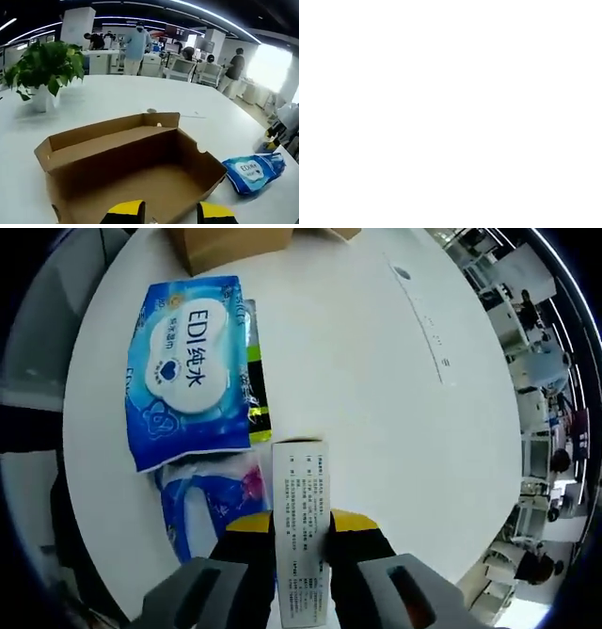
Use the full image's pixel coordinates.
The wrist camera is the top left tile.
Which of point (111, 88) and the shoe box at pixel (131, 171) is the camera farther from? point (111, 88)
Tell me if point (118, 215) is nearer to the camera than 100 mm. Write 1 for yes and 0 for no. 1
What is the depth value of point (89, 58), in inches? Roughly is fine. about 112 in
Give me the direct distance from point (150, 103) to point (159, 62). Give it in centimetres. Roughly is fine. about 252 cm
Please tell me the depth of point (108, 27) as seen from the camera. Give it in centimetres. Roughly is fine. about 533 cm
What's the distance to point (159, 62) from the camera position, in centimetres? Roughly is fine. about 291 cm
